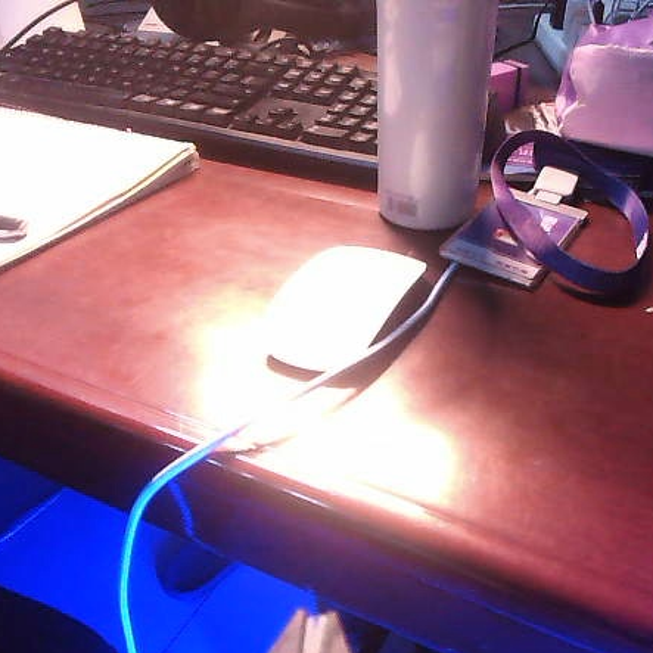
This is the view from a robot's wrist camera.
Prompt: Is the purple bag at <644, 84> right of the gripper or left of it?
Response: Right.

Prompt: Is the white mouse at <327, 316> less than 4 in from where the fingers end? Answer yes or no.
Response: No.

Prompt: I'd like the distance from the camera to the purple bag at <644, 84>.
Response: About 17.2 in.

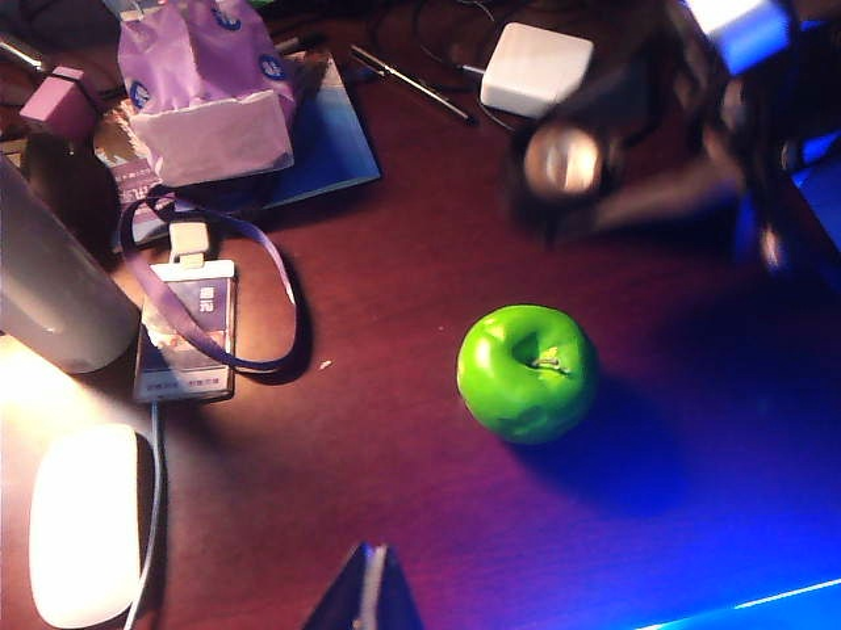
Prompt: Is the white mouse at <83, 517> right of the gripper or left of it?
Response: Left.

Prompt: Is the apple at <527, 379> less than 18 in from where the fingers end? Answer yes or no.
Response: Yes.

Prompt: I'd like the distance from the camera to the white mouse at <83, 517>.
Response: About 13.5 in.

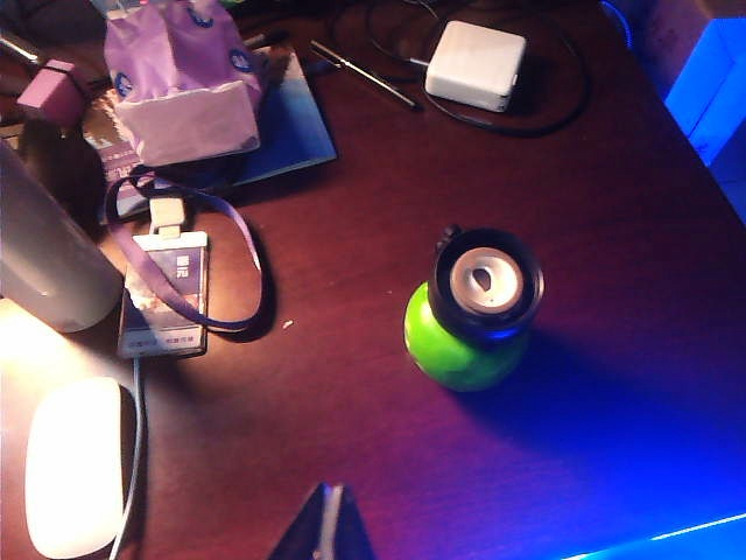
Prompt: Is the purple bag at <188, 81> right of the gripper or left of it?
Response: Left.

Prompt: Is the white mouse at <74, 455> less than 20 in from where the fingers end? Answer yes or no.
Response: Yes.

Prompt: I'd like the distance from the camera to the purple bag at <188, 81>.
Response: About 15.6 in.

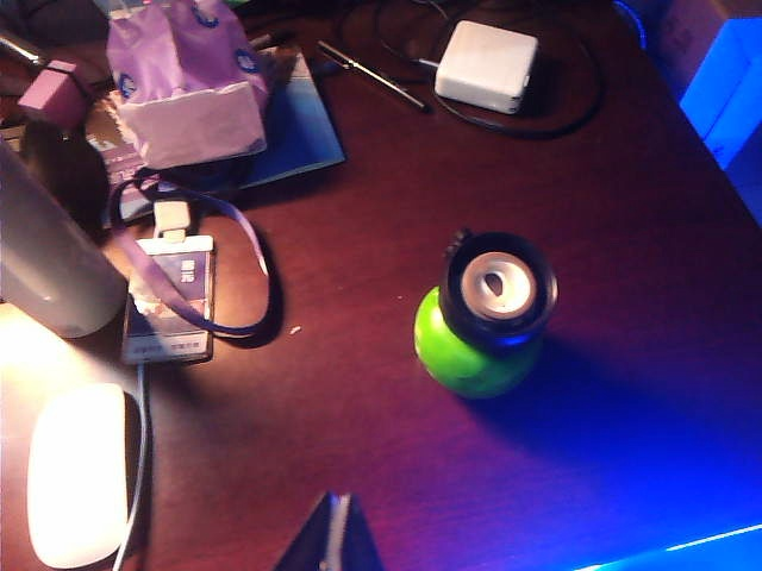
Prompt: Is the purple bag at <186, 70> right of the gripper or left of it?
Response: Left.

Prompt: Is the white mouse at <77, 455> less than 7.7 in from where the fingers end? Answer yes or no.
Response: No.

Prompt: I'd like the distance from the camera to the purple bag at <186, 70>.
Response: About 15.7 in.

